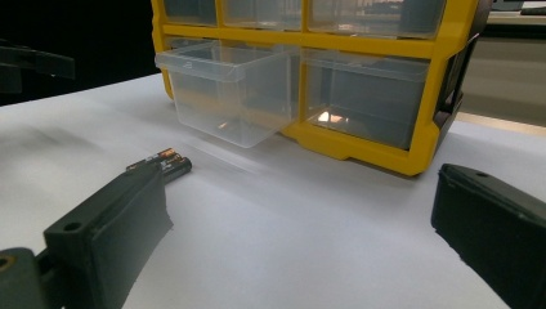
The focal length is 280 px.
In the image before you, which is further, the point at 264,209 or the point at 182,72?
the point at 182,72

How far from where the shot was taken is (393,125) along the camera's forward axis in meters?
0.257

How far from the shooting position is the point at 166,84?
0.446 metres

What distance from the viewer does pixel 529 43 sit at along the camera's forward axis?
537 millimetres

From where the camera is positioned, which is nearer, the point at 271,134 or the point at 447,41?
the point at 447,41

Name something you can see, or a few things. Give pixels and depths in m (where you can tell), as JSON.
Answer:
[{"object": "drawer", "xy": [225, 94], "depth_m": 0.246}, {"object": "batteries", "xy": [162, 162]}]

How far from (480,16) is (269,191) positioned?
0.752 feet

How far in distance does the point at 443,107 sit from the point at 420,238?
5.55 inches

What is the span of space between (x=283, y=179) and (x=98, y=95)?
0.428 m

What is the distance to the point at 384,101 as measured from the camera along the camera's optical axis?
252mm

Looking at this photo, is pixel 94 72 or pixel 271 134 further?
pixel 94 72

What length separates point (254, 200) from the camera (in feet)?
0.779

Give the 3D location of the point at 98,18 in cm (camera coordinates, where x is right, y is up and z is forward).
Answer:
(-51.1, 39.9, 81.6)

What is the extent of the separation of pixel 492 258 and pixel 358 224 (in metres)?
0.146

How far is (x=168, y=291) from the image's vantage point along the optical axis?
0.164m

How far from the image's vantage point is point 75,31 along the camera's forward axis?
2.574 feet

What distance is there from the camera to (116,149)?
0.323 meters

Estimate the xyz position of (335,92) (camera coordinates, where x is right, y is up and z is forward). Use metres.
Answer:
(0.062, 0.062, 0.278)
